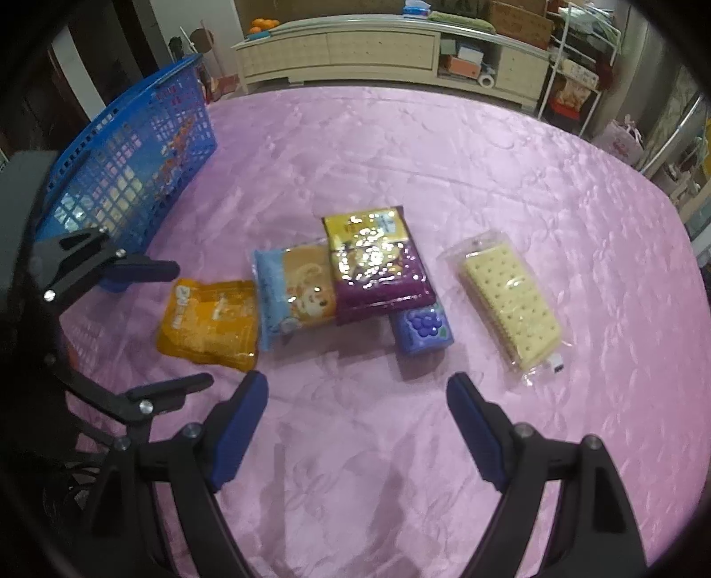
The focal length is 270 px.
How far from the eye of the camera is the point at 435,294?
14.0 cm

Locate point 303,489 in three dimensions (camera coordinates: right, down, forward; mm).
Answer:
(-30, 105, 124)

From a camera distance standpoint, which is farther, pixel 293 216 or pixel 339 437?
pixel 293 216

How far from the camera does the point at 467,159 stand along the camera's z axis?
21.7 cm

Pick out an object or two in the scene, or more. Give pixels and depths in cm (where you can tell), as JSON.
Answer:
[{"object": "crackers", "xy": [509, 303], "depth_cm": 14.3}, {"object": "purple bag", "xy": [378, 262], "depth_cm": 14.3}, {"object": "cabinet", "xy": [338, 54]}, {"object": "pink cloth", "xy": [445, 147], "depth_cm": 22.5}, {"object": "blue basket", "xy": [129, 156]}]

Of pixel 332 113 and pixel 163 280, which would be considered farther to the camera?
pixel 332 113

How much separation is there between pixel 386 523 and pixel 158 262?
0.696ft

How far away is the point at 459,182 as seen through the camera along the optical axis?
0.670 ft

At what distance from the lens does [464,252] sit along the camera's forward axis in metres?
0.175

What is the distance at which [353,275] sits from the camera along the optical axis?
0.141 m

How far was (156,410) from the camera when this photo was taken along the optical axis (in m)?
0.100

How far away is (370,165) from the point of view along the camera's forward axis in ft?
0.714

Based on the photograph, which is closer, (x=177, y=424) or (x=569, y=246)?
(x=177, y=424)

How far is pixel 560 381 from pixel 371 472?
130mm

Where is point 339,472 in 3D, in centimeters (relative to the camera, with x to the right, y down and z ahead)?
(-0.9, 9.3, 12.8)

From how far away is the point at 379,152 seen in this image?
22.5 cm

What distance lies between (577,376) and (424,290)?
12.7 cm

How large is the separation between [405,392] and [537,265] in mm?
135
